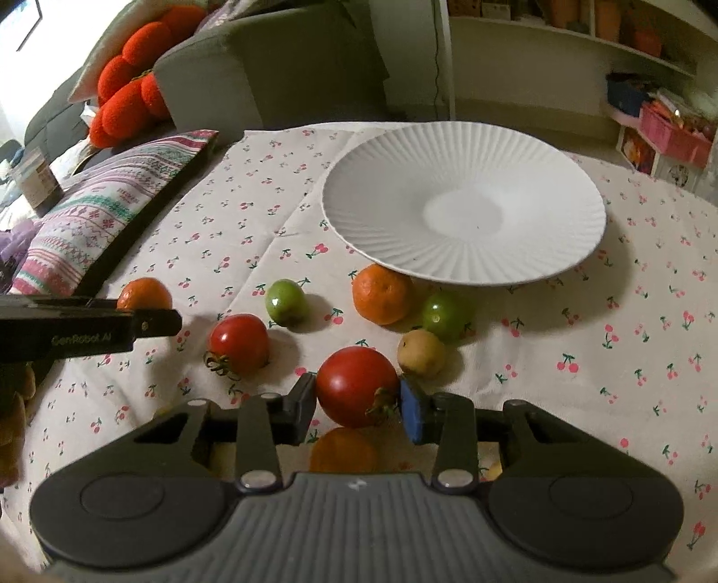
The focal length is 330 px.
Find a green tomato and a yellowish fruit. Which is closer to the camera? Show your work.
Green tomato: pixel (286, 302), depth ≈ 20.5 cm
Yellowish fruit: pixel (421, 352), depth ≈ 16.7 cm
Comparison: 16.7 < 20.5
Closer to the camera: yellowish fruit
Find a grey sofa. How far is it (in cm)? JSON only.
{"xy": [269, 58], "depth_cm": 39.9}
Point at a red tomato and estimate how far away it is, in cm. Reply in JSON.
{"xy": [355, 384], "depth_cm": 12.8}
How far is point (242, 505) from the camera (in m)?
0.048
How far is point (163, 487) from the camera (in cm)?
4.7
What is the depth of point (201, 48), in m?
0.332
